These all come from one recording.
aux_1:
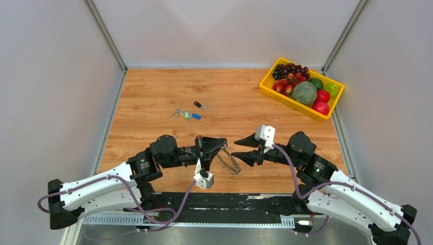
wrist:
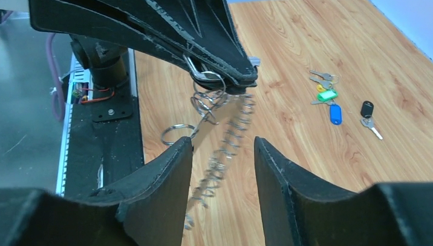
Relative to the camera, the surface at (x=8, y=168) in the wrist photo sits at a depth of 42.0 centimeters.
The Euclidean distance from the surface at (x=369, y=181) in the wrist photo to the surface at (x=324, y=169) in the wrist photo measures 7.8 centimeters.
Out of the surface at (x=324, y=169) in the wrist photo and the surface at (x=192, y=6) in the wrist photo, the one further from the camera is the surface at (x=324, y=169) in the wrist photo.
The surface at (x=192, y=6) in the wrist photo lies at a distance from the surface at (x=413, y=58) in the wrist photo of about 69.7 centimeters.
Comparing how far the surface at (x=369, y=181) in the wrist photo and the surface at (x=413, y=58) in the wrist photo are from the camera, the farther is the surface at (x=413, y=58) in the wrist photo.
